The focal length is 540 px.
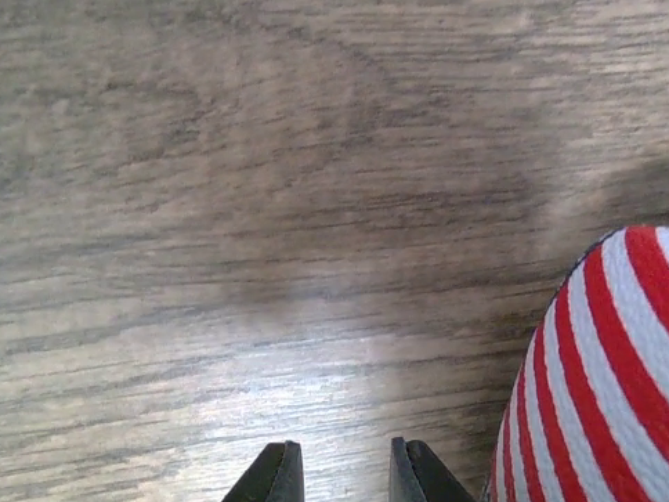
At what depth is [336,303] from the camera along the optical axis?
115mm

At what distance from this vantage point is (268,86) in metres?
0.10

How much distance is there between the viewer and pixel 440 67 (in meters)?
0.10

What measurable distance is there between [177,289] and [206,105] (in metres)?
0.04

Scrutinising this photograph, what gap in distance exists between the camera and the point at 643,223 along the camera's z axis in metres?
0.12

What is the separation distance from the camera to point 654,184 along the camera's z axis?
0.11 m

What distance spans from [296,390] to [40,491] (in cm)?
6.5

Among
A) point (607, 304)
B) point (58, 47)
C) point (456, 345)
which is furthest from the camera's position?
point (456, 345)

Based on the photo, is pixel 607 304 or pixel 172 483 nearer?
pixel 607 304

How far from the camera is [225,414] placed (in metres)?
0.12

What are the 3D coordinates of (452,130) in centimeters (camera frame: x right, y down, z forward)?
(2.3, -2.3, 10.6)

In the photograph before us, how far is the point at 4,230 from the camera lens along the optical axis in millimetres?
106

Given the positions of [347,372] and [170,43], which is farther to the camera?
[347,372]

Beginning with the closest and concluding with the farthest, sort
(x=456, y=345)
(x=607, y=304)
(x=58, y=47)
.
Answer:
1. (x=607, y=304)
2. (x=58, y=47)
3. (x=456, y=345)

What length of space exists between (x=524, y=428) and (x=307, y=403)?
0.162ft

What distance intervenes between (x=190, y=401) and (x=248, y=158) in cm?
5.5

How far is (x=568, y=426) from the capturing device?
0.256 ft

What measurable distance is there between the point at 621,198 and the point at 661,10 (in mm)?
36

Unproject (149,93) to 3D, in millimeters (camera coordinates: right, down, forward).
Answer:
(-34, -29, 101)

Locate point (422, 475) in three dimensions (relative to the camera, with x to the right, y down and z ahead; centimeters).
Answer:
(1.2, 3.1, 7.4)

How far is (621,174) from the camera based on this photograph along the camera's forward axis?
111 mm

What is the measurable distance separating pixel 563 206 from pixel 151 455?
107 millimetres
